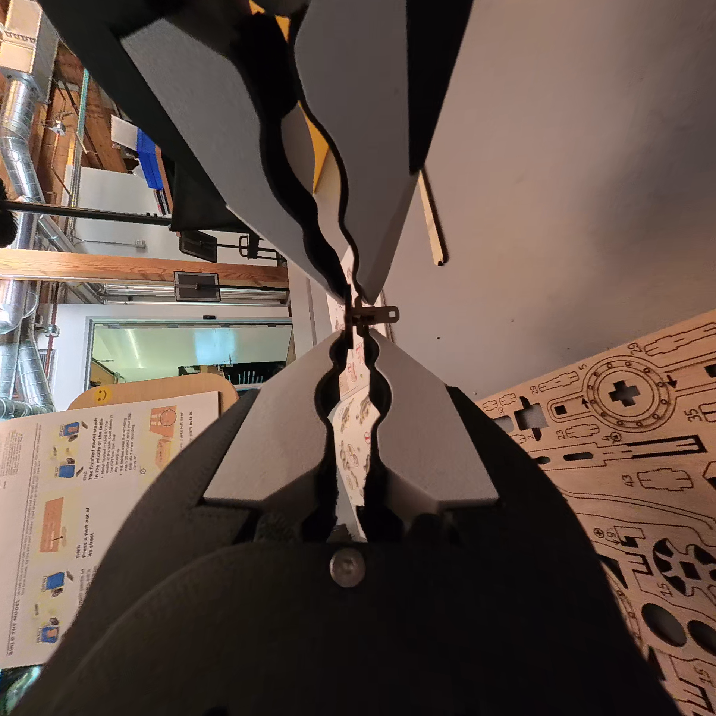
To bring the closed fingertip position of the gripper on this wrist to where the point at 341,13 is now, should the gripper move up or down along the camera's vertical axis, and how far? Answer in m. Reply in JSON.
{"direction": "up", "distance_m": 0.055}

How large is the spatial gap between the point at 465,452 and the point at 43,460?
21.58 inches

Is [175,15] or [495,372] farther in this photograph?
[495,372]

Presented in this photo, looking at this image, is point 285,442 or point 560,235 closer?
point 285,442

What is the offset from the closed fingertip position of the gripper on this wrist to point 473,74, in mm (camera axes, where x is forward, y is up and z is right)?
(7, 136, 62)

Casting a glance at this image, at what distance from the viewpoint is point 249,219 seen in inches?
4.04

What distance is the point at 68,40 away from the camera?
69mm

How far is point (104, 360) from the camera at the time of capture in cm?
418.6

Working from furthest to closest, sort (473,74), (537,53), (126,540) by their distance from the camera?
(473,74) > (537,53) > (126,540)

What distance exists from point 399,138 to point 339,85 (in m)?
0.018

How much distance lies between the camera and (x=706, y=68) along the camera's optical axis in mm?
82

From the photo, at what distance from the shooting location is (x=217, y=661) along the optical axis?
0.041 metres

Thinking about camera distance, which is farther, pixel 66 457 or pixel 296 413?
pixel 66 457

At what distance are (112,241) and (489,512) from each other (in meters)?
5.979

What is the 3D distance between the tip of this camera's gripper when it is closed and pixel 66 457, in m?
0.469

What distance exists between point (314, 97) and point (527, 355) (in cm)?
12.3

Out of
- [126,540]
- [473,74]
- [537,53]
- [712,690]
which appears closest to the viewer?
[126,540]

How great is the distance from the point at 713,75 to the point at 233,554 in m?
0.164

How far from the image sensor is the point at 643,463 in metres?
0.096

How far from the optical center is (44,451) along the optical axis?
393mm

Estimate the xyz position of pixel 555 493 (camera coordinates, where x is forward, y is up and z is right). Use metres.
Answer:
(0.065, -0.029, 0.043)

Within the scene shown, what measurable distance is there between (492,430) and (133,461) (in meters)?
0.468

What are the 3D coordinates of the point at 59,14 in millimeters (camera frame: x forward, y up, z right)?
(66, 75, -65)

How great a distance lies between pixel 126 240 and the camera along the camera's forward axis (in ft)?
14.841

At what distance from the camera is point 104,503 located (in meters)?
0.378

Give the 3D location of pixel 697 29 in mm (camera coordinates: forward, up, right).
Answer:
(83, 91, 94)

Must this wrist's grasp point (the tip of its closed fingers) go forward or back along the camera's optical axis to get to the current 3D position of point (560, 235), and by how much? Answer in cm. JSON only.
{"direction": "back", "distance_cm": 3.3}
